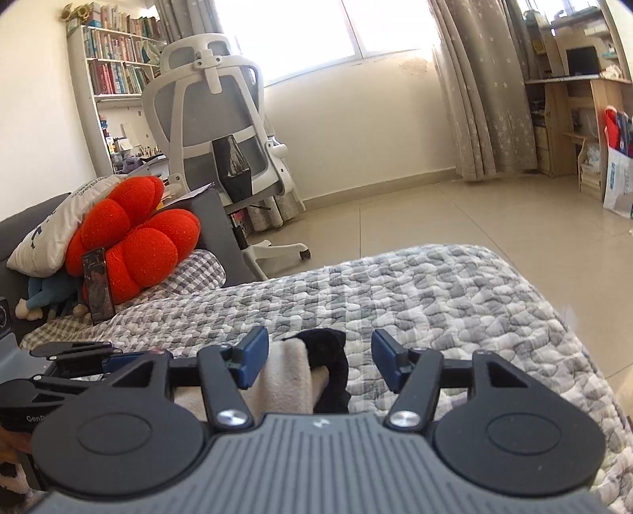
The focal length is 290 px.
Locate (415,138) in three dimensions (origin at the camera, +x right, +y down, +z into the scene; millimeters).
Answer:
(738, -943, 2021)

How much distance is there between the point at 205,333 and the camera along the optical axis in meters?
0.350

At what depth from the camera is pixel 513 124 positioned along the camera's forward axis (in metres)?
1.608

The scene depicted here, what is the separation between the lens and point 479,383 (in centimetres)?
6.3

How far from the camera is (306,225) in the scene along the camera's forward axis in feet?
6.652

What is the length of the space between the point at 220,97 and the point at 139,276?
771 mm

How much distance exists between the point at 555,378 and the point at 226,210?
115.3cm

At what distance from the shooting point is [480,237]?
1.197 metres

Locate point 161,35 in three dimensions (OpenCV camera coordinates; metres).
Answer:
(-1.263, -1.818, 1.564)

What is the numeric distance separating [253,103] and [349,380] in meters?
1.156

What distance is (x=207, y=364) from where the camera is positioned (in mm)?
77

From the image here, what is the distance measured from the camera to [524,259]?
94.5 cm

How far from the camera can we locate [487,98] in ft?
5.185

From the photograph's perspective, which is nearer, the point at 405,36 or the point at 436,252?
the point at 436,252

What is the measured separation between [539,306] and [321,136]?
7.106 feet

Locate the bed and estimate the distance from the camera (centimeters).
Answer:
(455, 293), 27.9 centimeters

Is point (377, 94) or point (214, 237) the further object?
point (377, 94)

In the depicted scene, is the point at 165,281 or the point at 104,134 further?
the point at 104,134
